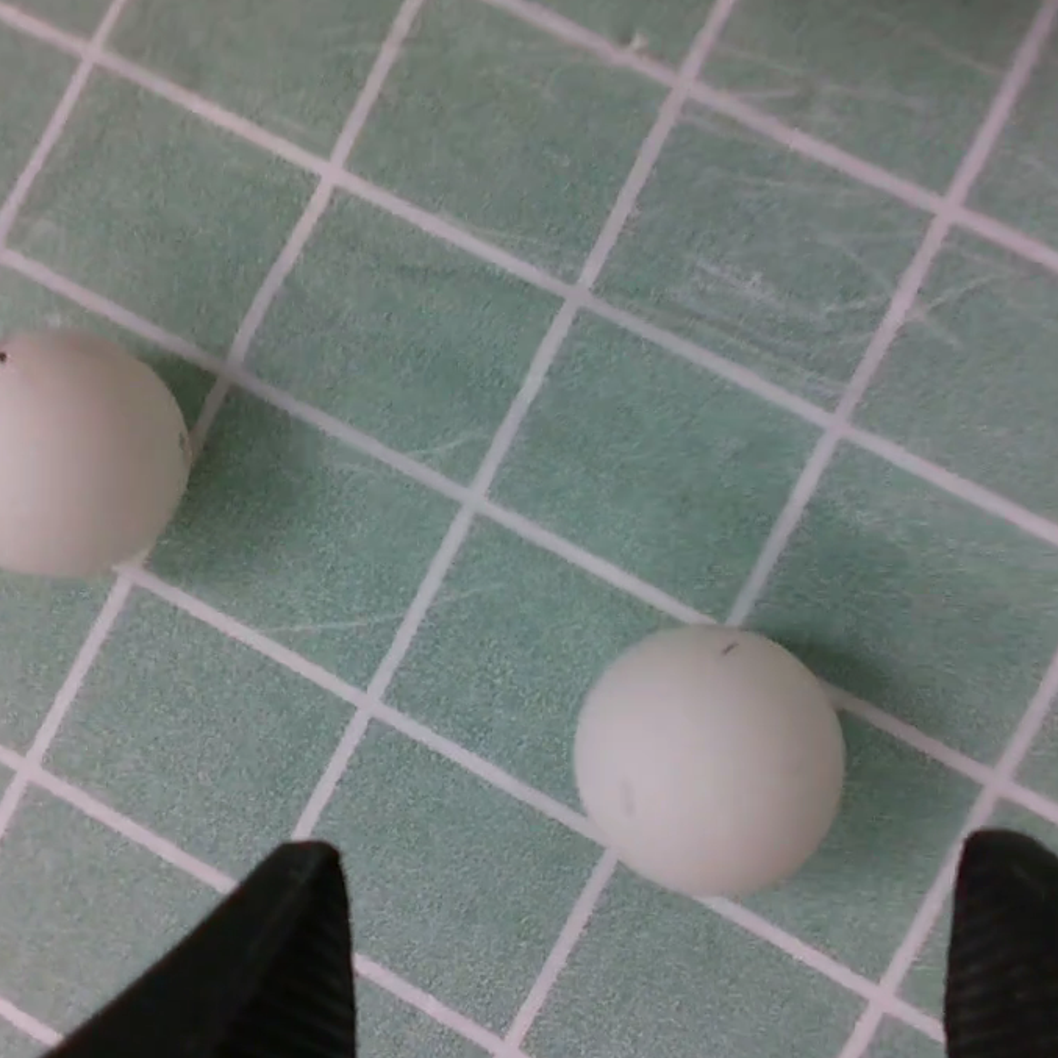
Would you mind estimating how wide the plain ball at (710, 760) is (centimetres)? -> 3.9 centimetres
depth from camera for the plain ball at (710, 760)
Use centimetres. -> 19.8 centimetres
